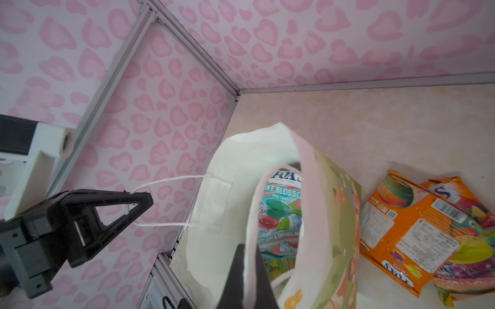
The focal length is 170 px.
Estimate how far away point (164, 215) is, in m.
0.70
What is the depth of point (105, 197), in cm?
19.2
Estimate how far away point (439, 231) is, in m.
0.26
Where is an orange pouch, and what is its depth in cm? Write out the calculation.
Location: (408, 219)
Edge pixels: (380, 268), (434, 193)
Size in pixels = √((434 - 380)² + (268 - 193)²) = 92 px
True size ≈ 14.8 cm
Distance = focal length · true size / size in pixels = 170 · 14.8 / 92 = 27.3 cm
